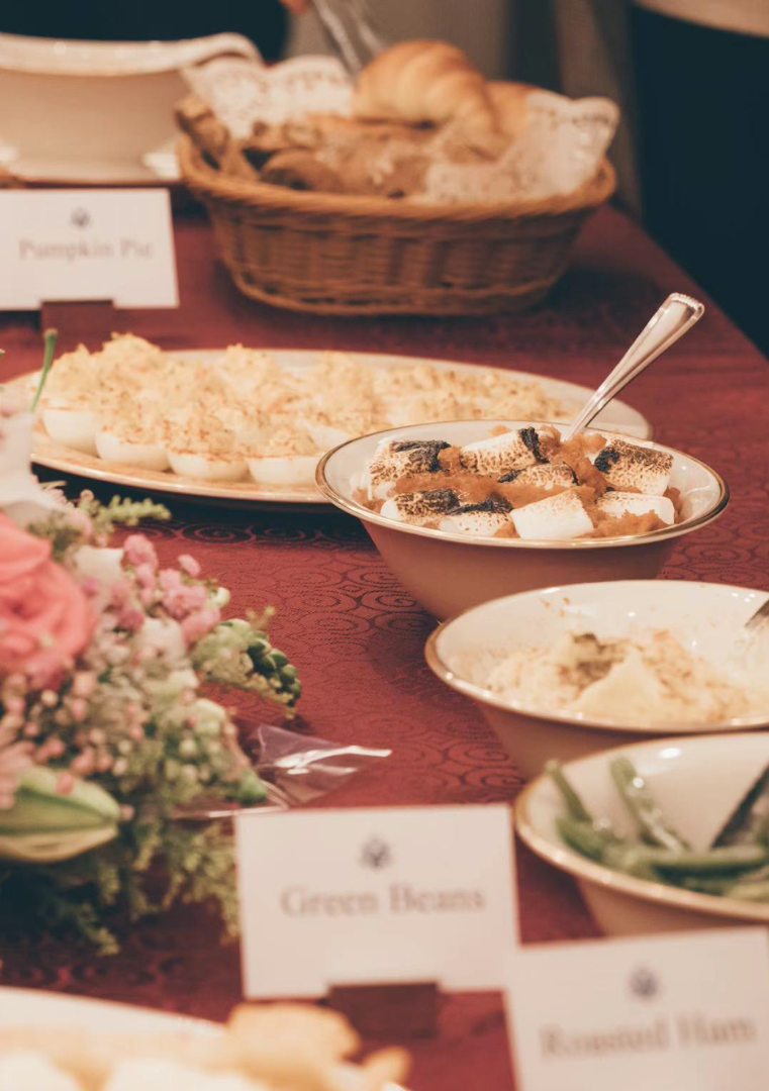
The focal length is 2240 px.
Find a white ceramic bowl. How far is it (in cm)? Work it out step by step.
Location: (506, 558)
Edges: (319, 489), (709, 521)
Apparent span = sqrt((709 - 319)^2 + (521 - 489)^2) = 391 px
Real span: about 19.9 cm
Distance = focal length * real span / apparent span = 2240 * 19.9 / 391 = 114.0 cm
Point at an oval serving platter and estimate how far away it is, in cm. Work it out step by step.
Location: (293, 494)
Edges: (40, 464), (643, 416)
Apparent span = sqrt((643 - 40)^2 + (464 - 416)^2) = 605 px
Real span: about 36.4 cm
Distance = focal length * real span / apparent span = 2240 * 36.4 / 605 = 134.8 cm
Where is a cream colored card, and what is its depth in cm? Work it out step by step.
Location: (374, 897)
Edges: (242, 908), (511, 888)
Apparent span = sqrt((511 - 242)^2 + (908 - 888)^2) = 270 px
Real span: about 10.7 cm
Distance = focal length * real span / apparent span = 2240 * 10.7 / 270 = 88.8 cm
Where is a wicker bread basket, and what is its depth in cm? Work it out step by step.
Location: (388, 244)
Edges: (215, 231), (565, 258)
Apparent span = sqrt((565 - 215)^2 + (258 - 231)^2) = 351 px
Real span: about 27.0 cm
Distance = focal length * real span / apparent span = 2240 * 27.0 / 351 = 172.3 cm
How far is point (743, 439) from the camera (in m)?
1.531
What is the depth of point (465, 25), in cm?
253.3
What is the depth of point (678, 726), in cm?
96.5
